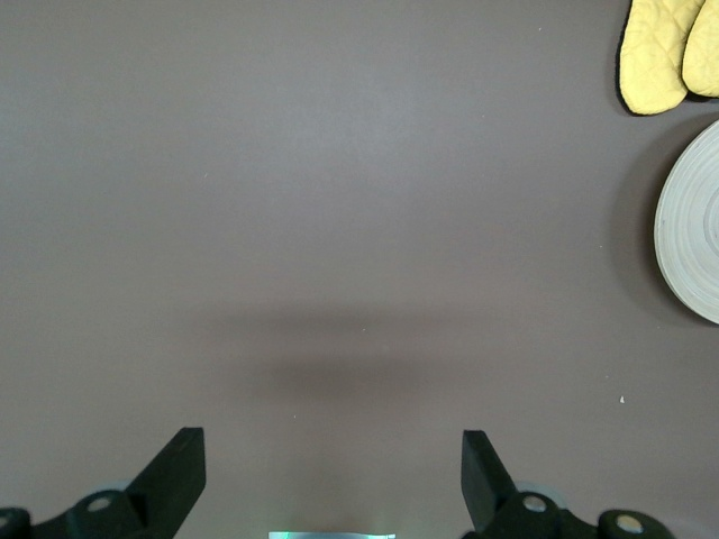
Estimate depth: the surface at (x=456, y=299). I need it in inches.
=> About 23.8 in.
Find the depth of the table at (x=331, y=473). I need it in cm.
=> About 64.4 cm.
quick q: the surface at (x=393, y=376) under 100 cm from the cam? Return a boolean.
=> True
